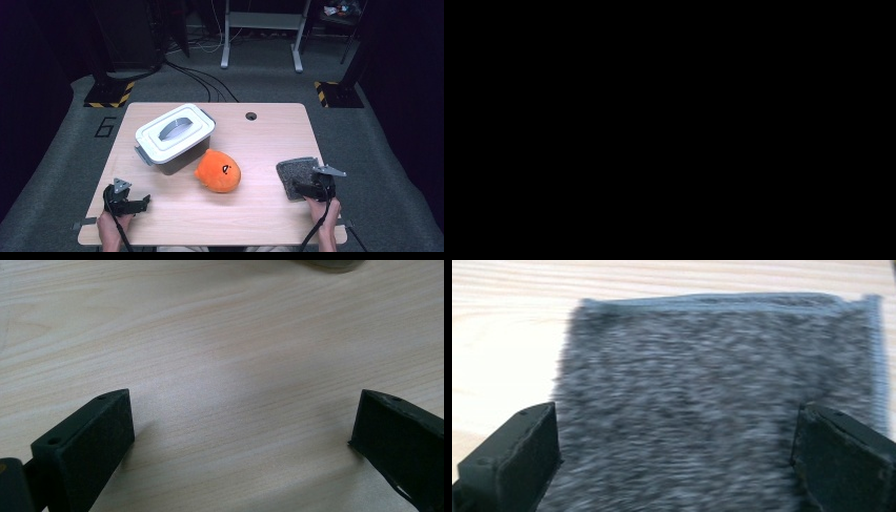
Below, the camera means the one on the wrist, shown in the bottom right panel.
For the cloth located at (716, 405) versus the spot at pixel (749, 486), closer to the camera is the spot at pixel (749, 486).
The depth of the spot at pixel (659, 396) is 13.8 cm.
The depth of the spot at pixel (760, 304) is 16.5 cm.
